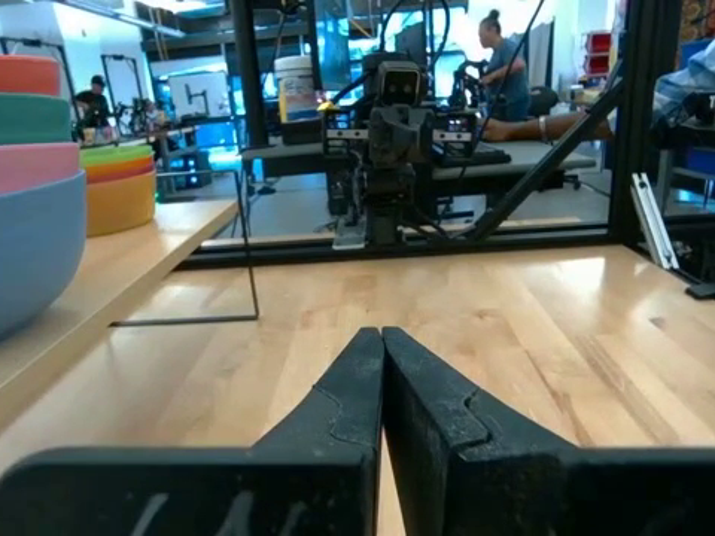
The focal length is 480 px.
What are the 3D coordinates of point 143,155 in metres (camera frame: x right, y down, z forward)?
(-0.196, -0.103, 0.436)

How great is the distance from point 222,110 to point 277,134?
147.06 inches

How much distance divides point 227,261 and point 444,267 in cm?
34.6

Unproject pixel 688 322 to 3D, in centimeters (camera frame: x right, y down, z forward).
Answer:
(33.6, 5.5, 49.7)

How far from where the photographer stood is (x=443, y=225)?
2.727 feet

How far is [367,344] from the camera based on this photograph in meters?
0.097

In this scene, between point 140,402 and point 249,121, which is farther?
point 249,121

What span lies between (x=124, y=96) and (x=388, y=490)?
4945mm

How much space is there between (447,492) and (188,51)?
5.195 m

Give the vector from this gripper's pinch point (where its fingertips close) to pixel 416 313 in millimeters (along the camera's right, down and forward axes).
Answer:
(62, 33, 457)

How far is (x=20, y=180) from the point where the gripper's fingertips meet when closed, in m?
0.183

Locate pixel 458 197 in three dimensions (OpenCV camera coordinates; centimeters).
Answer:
(22.6, -16.0, 110.2)

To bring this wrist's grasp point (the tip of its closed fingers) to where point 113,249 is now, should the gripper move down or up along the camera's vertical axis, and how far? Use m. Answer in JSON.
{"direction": "up", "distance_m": 0.035}

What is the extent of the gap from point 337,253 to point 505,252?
0.258m

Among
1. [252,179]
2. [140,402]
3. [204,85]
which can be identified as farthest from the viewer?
[204,85]

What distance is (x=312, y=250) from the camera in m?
0.777

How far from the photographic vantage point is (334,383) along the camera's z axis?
77mm

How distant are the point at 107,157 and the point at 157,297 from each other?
1.006 feet

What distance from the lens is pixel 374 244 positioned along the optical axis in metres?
0.759

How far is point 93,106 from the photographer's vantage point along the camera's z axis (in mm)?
4183

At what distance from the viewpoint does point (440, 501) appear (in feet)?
0.222

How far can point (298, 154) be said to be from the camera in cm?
107.9

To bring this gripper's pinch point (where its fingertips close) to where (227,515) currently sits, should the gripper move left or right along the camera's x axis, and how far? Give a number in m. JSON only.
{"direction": "left", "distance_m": 0.016}

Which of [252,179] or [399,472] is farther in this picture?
[252,179]

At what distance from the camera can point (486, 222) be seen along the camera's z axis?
75.1 cm

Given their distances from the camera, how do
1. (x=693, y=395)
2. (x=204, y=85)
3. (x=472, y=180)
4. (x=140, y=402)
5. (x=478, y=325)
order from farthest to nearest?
(x=204, y=85) > (x=472, y=180) > (x=478, y=325) > (x=140, y=402) > (x=693, y=395)

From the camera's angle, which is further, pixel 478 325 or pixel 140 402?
pixel 478 325
